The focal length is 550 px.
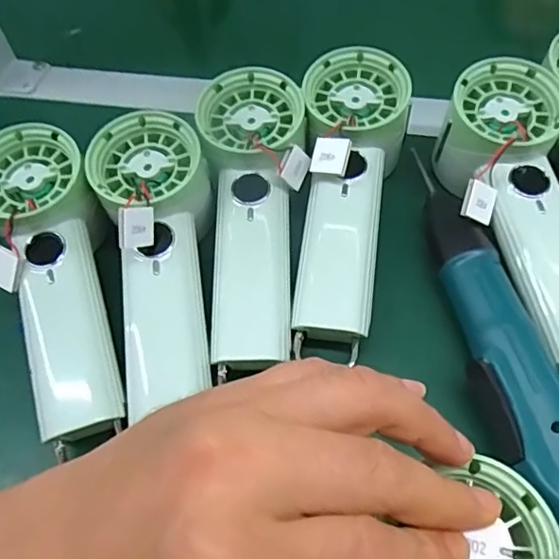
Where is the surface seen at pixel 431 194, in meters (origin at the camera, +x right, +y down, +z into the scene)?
(0.091, -0.050, 0.326)

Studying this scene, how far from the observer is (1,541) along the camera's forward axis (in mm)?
163

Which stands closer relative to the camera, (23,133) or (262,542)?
(262,542)

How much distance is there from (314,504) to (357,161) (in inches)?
8.22

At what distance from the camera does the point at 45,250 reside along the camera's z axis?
0.296 metres

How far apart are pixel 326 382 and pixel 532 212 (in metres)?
0.182

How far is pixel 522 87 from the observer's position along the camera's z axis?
0.320 metres

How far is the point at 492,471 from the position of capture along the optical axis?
0.205 meters

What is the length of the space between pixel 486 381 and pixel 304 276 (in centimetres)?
10.5

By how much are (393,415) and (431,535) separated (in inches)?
1.66

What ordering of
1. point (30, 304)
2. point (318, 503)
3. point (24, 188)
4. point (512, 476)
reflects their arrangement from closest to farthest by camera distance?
point (318, 503), point (512, 476), point (30, 304), point (24, 188)

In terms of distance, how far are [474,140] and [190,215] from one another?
165 millimetres

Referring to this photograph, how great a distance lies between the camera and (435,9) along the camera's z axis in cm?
122.4

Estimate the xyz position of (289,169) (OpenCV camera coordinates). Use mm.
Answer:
(5, -61, 303)

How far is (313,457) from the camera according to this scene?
0.151m

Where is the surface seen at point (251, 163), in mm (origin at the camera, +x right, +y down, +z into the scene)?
(-16, -66, 314)

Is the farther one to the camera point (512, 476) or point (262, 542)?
point (512, 476)

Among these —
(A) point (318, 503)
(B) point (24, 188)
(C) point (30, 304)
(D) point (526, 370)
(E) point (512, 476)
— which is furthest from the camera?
(B) point (24, 188)

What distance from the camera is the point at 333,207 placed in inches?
12.06

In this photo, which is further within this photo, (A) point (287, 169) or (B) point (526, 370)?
(A) point (287, 169)

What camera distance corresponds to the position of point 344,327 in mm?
278

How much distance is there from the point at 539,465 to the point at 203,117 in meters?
0.247

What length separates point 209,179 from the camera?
321 mm
